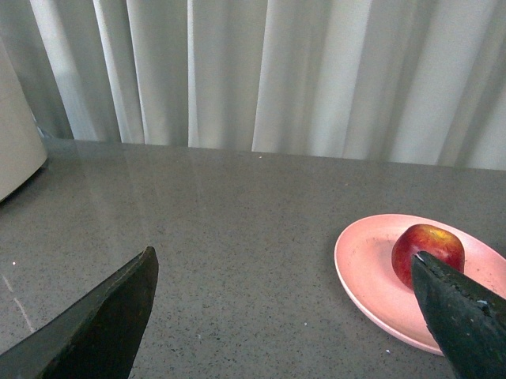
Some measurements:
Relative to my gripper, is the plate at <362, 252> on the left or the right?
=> right
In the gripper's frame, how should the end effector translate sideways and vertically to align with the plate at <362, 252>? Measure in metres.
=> 0.15 m right / 0.23 m down
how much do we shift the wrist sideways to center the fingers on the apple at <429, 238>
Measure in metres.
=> 0.20 m right
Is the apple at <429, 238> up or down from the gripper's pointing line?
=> down
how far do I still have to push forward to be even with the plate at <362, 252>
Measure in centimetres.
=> 27 cm
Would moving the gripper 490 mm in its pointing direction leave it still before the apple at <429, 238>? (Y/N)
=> N
